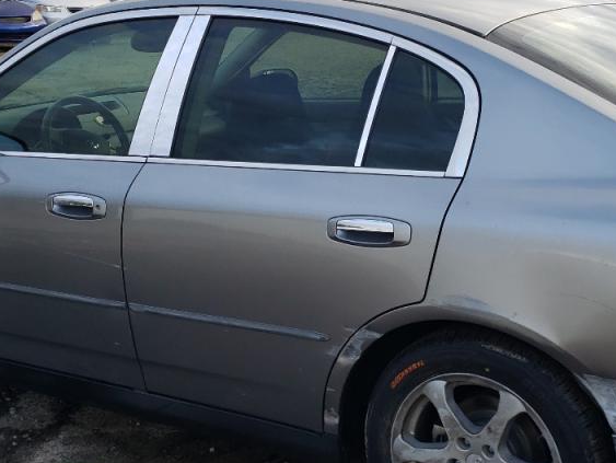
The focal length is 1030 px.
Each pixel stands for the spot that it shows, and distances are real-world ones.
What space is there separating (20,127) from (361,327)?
5.13ft

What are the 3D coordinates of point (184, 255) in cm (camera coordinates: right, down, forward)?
(-36, 7, 305)

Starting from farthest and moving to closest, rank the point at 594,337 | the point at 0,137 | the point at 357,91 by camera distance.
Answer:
the point at 0,137
the point at 357,91
the point at 594,337

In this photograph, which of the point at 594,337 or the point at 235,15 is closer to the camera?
the point at 594,337

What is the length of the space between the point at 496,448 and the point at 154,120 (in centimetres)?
145

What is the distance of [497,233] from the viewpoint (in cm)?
252

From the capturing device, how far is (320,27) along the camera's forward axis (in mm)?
3077

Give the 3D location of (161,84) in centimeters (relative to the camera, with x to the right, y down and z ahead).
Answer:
(-45, -45, 328)

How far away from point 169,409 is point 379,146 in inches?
44.5

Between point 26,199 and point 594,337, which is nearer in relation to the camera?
point 594,337

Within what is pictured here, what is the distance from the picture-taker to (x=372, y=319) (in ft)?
8.94

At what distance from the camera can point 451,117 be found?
2.71m

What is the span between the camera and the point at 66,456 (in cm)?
369

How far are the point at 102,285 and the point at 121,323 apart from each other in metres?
0.13

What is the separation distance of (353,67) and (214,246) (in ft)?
2.13

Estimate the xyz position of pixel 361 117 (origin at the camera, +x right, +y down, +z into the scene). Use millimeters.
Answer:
(150, -313, 2880)

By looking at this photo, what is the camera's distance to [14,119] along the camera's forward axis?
3675 millimetres

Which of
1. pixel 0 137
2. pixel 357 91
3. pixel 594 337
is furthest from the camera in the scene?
pixel 0 137

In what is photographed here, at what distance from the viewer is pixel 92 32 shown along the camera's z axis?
11.6 feet

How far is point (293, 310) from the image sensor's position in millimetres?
2868

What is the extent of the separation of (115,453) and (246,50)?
1.51 metres

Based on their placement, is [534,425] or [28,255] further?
[28,255]

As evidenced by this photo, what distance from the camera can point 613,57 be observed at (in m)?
2.91
